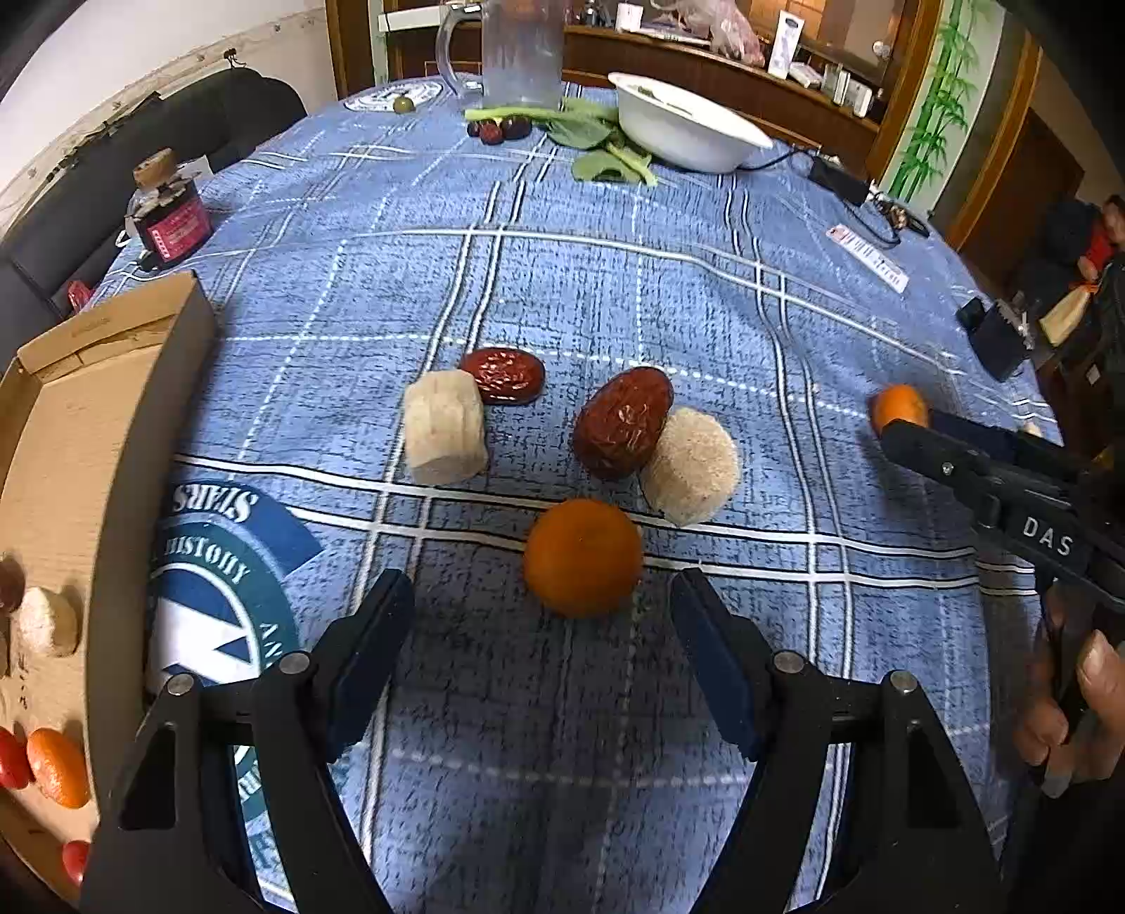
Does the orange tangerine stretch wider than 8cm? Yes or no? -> no
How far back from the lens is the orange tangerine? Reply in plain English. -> It's roughly 11.1cm from the lens.
